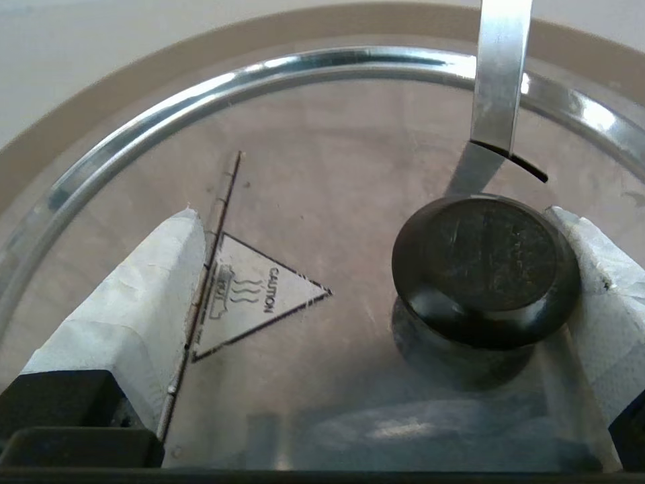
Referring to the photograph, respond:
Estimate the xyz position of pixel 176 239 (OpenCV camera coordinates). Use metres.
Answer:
(-0.036, -0.001, 0.108)

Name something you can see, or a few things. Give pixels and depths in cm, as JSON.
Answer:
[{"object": "caution triangle", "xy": [251, 296], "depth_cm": 13.3}, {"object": "black knob", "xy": [484, 266], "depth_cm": 10.3}]

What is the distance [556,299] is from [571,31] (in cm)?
14.8

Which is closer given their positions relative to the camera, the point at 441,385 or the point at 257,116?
the point at 441,385

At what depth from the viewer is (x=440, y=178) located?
0.503 ft

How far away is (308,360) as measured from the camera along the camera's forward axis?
12.2 centimetres

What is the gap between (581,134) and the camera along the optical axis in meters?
0.157

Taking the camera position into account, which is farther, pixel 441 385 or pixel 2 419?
pixel 441 385

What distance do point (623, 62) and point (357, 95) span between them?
0.357ft

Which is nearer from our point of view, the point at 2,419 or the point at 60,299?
the point at 2,419

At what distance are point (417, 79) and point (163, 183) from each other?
0.111m

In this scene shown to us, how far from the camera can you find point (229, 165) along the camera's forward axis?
0.168 meters

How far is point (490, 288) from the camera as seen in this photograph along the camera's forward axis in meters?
0.100

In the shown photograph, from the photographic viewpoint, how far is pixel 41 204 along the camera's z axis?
0.156 metres

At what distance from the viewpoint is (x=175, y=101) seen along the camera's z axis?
18.3 centimetres

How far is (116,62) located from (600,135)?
21.3cm

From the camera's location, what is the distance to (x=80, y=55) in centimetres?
21.8

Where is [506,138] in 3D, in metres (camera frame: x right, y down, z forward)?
(0.065, -0.036, 0.153)
